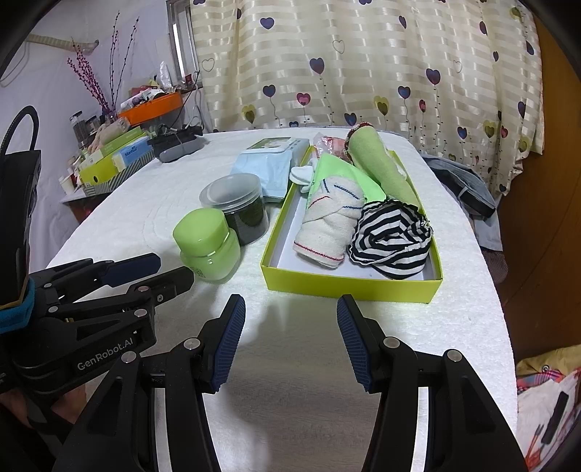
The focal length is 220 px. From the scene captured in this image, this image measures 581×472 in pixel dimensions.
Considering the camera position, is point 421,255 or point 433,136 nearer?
point 421,255

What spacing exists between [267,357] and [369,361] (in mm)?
104

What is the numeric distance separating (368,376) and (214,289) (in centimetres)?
17.2

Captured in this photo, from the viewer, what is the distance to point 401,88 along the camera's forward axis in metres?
0.53

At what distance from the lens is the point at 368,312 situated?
0.17m

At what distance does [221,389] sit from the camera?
0.443 ft

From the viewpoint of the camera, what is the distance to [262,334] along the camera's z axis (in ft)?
0.55

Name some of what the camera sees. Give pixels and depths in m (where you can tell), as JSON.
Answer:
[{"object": "striped black-and-white cloth", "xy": [392, 239], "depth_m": 0.177}, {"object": "lime-green box", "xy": [345, 286], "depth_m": 0.170}, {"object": "clear-lidded dark jar", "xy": [235, 206]}, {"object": "blue wipes pack", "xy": [268, 163], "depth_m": 0.269}, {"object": "green jar", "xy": [208, 243], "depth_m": 0.180}, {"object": "cream rolled sock", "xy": [330, 225], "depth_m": 0.177}]

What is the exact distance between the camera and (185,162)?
0.50m

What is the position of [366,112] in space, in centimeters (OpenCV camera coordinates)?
(26.8, -45.5, 64.8)

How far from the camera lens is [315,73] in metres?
0.61

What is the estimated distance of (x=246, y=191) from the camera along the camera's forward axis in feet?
0.74

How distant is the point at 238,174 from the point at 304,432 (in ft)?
0.86

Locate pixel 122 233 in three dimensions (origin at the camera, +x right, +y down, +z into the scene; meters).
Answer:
(-0.284, -0.018, 0.304)

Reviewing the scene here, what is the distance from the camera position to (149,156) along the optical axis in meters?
0.62

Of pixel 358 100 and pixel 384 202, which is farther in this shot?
pixel 358 100

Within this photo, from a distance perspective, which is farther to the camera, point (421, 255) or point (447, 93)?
point (447, 93)

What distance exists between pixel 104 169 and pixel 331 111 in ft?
2.64
